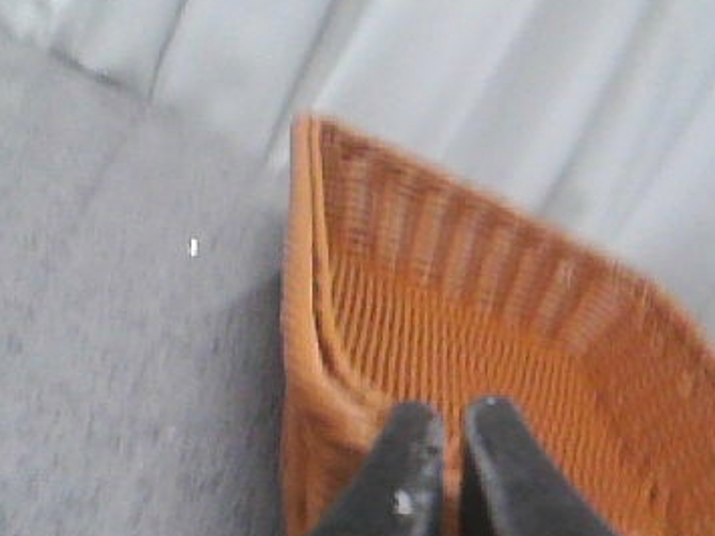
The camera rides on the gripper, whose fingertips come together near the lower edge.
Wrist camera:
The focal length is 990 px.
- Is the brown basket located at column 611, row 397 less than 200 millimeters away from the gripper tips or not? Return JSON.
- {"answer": false}
